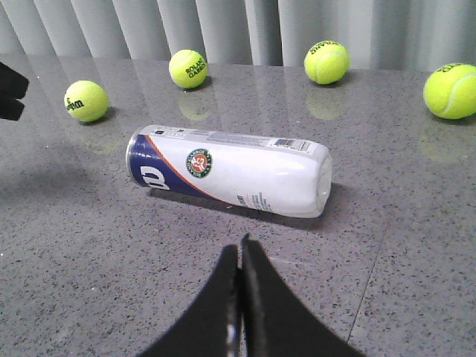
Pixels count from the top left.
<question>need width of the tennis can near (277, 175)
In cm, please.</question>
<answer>My estimate is 6.6 centimetres.</answer>
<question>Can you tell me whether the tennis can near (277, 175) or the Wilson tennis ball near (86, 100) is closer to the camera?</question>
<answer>The closer one is the tennis can.</answer>
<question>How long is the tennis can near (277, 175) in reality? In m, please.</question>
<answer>It comes to about 0.206 metres.</answer>
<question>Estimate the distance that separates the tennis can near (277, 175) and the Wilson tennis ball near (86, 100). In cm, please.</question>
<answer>Best guess: 40.2 centimetres.</answer>
